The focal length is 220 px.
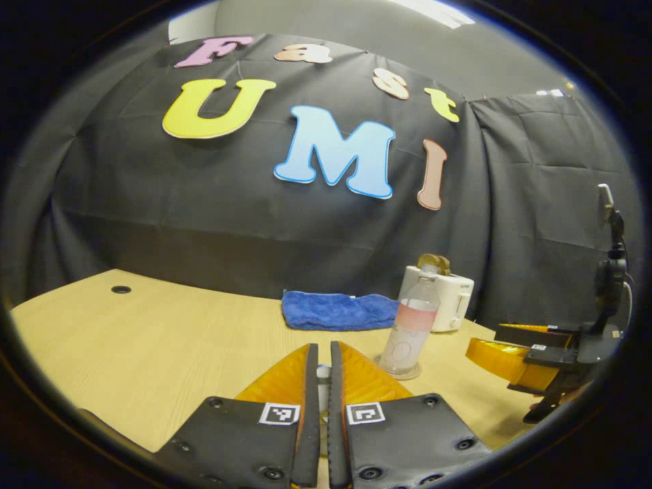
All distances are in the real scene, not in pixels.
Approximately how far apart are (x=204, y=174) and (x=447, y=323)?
84.0cm

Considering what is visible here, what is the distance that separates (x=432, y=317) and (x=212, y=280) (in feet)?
1.894

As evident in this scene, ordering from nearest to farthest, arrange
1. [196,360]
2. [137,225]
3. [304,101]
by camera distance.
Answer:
[196,360] < [137,225] < [304,101]

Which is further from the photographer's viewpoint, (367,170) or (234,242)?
(367,170)

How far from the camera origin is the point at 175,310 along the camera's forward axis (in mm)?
385

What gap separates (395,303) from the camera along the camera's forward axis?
2.019 feet

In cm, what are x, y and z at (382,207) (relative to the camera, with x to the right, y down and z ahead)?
(19.1, -14.4, 71.4)

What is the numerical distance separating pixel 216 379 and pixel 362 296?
54.0 centimetres

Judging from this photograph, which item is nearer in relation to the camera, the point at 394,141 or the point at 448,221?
the point at 394,141

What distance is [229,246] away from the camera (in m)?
0.582

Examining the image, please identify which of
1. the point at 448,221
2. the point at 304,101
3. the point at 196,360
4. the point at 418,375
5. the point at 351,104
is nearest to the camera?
the point at 196,360

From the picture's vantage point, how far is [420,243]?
0.777 m

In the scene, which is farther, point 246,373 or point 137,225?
point 137,225

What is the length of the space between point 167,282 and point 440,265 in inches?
32.82

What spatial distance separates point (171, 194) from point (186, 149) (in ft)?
0.557

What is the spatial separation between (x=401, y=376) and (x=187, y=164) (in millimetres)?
800

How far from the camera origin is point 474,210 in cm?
82.7

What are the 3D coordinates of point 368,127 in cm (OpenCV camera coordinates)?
(16.0, -49.9, 69.5)

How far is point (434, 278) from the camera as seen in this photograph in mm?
298

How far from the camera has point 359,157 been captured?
2.251 feet

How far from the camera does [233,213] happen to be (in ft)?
1.904

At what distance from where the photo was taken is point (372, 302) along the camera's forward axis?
2.045 ft

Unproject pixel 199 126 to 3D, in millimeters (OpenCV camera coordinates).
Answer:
(-399, -436, 512)
